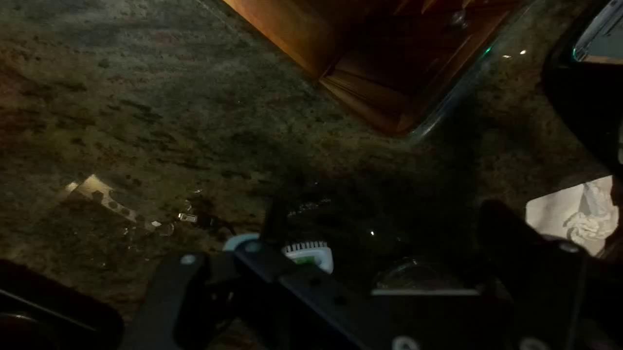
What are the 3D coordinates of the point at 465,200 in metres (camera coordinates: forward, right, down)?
(0.524, 0.222, 0.036)

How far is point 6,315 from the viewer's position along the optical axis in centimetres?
41.4

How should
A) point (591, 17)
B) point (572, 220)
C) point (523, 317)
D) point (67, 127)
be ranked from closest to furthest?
point (523, 317)
point (67, 127)
point (591, 17)
point (572, 220)

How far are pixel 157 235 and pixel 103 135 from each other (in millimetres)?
140

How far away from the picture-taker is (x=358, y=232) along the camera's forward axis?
0.512 meters

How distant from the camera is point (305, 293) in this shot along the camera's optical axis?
87 mm

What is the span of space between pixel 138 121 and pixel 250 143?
5.04 inches

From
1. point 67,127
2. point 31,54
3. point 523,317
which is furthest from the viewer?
point 67,127

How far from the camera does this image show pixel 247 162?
44.5 centimetres

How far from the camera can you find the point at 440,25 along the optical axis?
2.186 ft

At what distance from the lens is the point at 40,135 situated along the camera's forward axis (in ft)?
1.291

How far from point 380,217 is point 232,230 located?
20.7 cm

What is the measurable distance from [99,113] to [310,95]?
237 mm

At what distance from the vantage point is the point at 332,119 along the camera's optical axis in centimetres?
44.5

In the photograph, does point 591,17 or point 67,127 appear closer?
point 67,127

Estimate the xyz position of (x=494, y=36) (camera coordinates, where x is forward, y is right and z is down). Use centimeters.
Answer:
(47.3, 23.9, -18.5)

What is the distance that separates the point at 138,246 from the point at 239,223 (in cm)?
13.1

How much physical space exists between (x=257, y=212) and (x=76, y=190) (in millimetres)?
215

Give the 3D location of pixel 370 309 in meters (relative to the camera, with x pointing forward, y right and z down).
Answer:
(0.080, 0.013, 0.030)

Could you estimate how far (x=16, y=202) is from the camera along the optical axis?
0.415 metres

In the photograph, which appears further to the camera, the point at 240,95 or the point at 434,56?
the point at 434,56

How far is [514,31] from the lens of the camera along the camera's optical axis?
1.488ft
